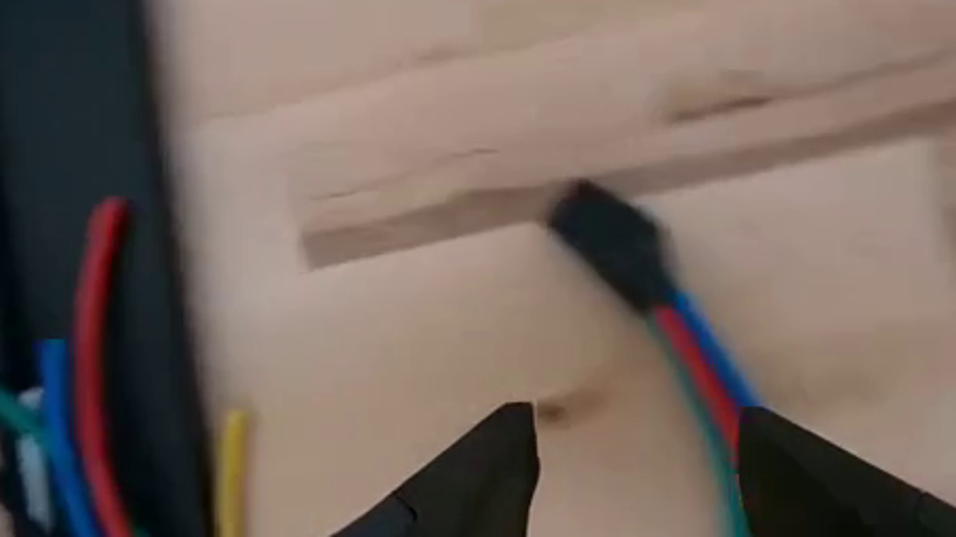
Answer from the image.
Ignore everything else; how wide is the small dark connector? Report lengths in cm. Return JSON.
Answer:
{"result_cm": 2.0}
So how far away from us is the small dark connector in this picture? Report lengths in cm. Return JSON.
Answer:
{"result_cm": 17.9}
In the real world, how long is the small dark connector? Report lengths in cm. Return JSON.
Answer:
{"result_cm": 3.9}
